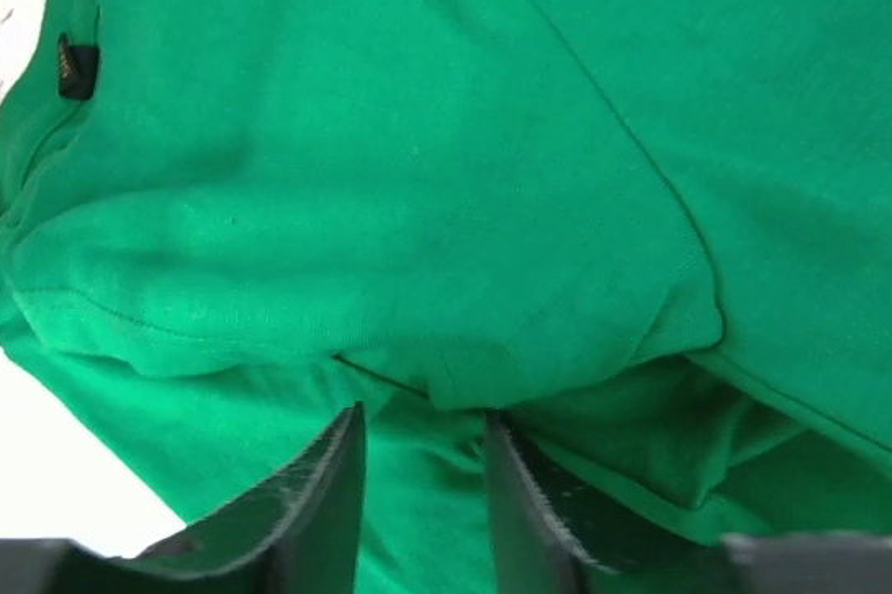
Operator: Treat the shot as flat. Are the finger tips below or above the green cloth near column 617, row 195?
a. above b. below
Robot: b
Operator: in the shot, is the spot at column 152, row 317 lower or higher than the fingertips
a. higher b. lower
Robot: a
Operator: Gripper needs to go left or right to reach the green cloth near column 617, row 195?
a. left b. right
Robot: b
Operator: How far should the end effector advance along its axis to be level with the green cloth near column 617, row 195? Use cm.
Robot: 2.5 centimeters
